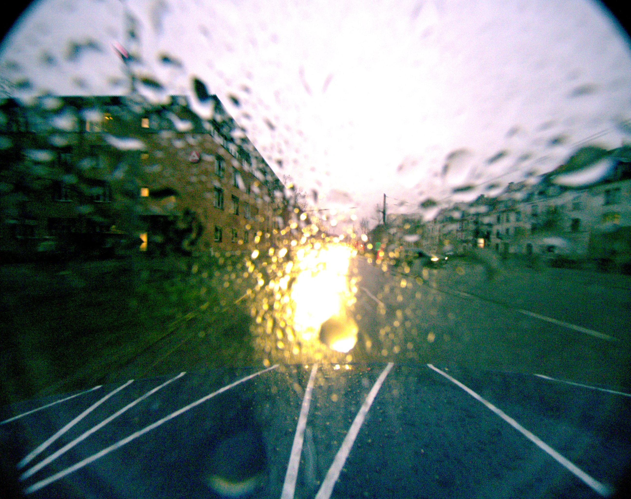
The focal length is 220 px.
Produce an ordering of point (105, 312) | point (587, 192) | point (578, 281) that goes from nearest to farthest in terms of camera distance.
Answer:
point (105, 312) → point (578, 281) → point (587, 192)

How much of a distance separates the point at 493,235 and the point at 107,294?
223 ft

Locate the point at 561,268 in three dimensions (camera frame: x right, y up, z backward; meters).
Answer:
(32.98, -2.26, -29.84)

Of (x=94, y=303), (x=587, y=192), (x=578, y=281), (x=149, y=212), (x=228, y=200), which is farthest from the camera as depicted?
(x=587, y=192)

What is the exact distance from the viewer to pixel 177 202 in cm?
1980

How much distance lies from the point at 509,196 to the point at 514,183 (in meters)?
8.10

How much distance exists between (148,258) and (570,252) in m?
57.9

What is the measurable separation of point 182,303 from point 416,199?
22931mm

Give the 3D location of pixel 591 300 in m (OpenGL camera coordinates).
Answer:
(8.64, -1.51, -6.96)

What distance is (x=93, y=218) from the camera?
20.3m

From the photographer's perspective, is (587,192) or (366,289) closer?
(366,289)

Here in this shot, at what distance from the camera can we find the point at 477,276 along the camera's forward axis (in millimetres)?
12273

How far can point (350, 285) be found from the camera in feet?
30.1

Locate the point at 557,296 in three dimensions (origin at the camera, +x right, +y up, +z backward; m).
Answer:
(8.08, -1.49, -7.45)

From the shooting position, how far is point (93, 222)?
20694 mm

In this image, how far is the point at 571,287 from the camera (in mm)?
9041

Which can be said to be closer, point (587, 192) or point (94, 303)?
point (94, 303)

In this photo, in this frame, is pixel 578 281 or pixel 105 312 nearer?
pixel 105 312

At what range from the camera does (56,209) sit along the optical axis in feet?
67.5

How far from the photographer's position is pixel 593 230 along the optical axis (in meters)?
33.0

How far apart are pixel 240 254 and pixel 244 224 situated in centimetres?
392

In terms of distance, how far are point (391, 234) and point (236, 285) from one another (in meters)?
19.2

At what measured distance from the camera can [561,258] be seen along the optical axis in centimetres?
3728
